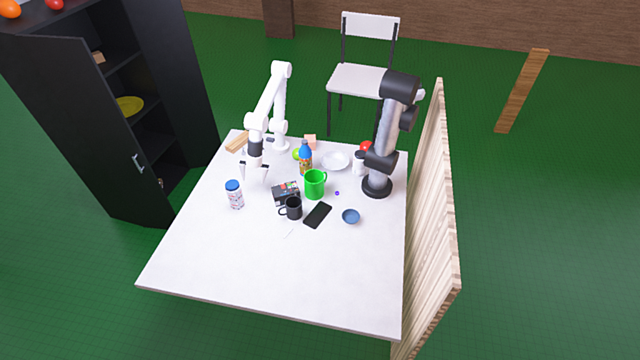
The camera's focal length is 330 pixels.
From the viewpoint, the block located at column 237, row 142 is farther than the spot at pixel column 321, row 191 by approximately 0.3 metres.
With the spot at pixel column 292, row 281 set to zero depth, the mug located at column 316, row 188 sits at 0.2 metres.
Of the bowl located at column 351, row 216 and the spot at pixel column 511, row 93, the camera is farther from the spot at pixel column 511, row 93.
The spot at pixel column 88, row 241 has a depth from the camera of 2.1 metres.
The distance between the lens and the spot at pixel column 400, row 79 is 1.2 metres.
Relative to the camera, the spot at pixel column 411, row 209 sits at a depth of 1.6 metres.
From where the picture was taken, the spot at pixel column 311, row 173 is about 1.5 metres away.
